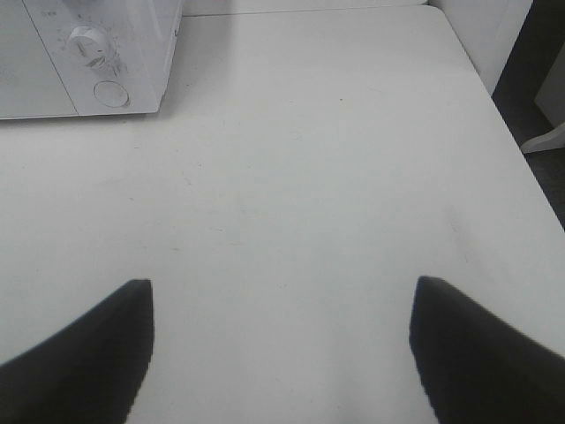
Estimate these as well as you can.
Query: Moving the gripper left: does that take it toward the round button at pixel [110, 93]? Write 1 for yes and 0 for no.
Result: 1
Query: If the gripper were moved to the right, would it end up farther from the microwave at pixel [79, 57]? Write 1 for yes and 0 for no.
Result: 1
